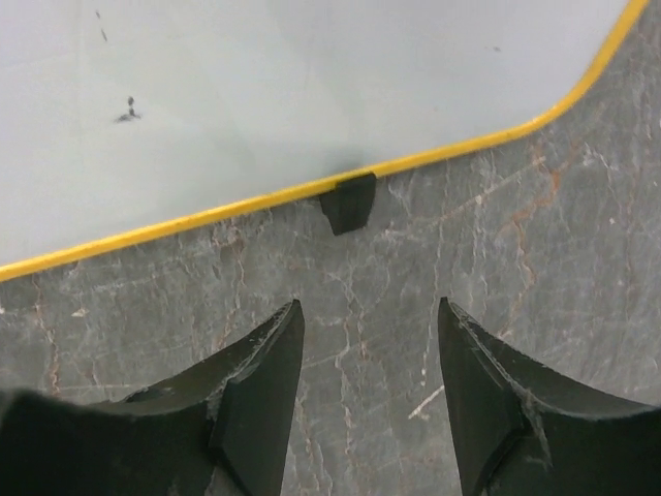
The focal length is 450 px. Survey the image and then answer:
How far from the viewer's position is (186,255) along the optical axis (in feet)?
0.568

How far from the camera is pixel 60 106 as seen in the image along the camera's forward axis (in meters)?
0.098

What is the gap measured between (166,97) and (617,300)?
24.3 cm

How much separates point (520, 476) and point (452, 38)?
10.0cm

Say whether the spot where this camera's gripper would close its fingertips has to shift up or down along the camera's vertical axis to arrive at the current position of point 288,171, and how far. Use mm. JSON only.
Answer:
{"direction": "up", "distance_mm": 41}

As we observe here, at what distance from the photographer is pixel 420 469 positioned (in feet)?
0.807

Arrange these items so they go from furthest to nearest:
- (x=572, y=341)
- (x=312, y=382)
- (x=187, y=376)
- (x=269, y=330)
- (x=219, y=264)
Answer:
(x=572, y=341) → (x=312, y=382) → (x=219, y=264) → (x=269, y=330) → (x=187, y=376)

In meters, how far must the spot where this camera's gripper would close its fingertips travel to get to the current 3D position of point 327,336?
0.057

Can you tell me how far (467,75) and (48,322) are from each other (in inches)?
6.60

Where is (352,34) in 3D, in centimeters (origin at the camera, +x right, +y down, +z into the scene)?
(0.5, -4.9, 10.3)

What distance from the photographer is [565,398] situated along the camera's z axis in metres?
0.058

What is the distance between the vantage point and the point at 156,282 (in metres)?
0.174

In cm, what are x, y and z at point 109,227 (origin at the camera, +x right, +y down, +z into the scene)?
(-6.6, -0.6, 14.0)

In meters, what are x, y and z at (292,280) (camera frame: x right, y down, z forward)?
(-0.015, 0.013, 0.186)

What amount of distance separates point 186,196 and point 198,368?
0.068 meters

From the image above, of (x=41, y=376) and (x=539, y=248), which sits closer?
(x=41, y=376)

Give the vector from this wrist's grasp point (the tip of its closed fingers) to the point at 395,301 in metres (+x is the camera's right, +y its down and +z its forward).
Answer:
(0.017, 0.007, 0.052)

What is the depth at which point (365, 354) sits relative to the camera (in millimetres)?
208

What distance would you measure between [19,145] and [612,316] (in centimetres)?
27.1

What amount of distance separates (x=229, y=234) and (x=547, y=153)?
140 mm

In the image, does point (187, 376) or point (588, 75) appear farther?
point (588, 75)

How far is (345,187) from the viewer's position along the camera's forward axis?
14.7 centimetres

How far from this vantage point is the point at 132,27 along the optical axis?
8.8 centimetres

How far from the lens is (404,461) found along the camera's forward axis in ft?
0.789

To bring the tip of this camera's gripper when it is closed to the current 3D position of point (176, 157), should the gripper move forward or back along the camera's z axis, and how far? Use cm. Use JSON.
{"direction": "back", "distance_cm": 2.7}

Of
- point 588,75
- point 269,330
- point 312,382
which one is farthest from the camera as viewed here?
point 312,382

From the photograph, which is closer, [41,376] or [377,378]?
[41,376]
